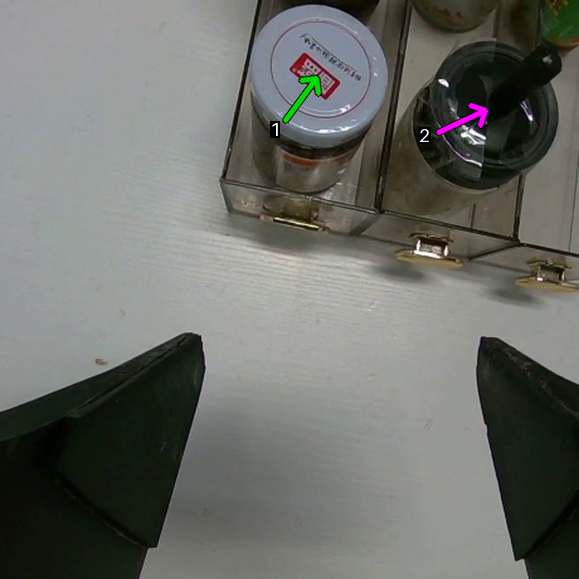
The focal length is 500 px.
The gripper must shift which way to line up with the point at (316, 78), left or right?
left
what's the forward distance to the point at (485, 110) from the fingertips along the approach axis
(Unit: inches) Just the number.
4
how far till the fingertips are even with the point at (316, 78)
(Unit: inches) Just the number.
5
